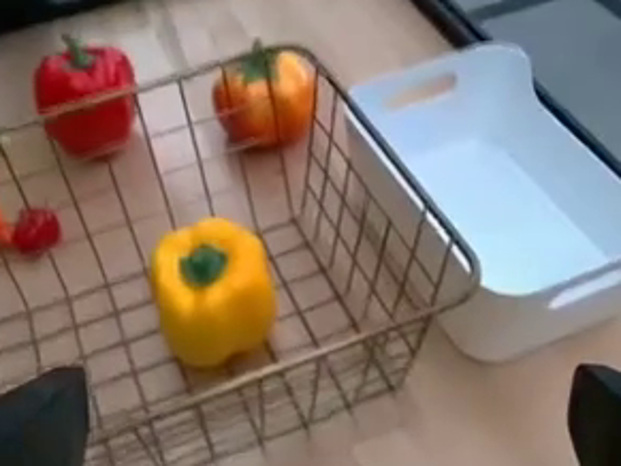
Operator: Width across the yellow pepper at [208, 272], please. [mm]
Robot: 64 millimeters
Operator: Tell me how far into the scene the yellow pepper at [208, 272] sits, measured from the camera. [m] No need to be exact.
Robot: 0.39 meters
